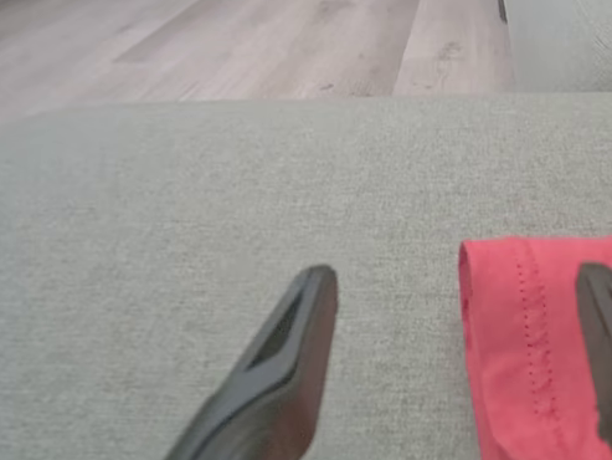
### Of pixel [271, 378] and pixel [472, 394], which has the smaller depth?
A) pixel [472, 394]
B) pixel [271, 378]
B

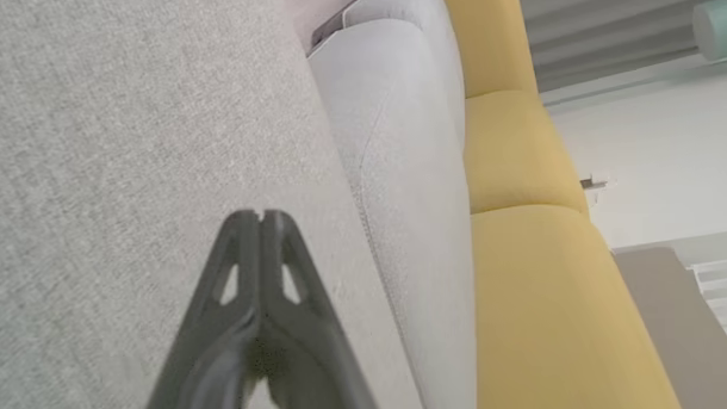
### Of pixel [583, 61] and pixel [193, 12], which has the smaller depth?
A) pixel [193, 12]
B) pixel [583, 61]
A

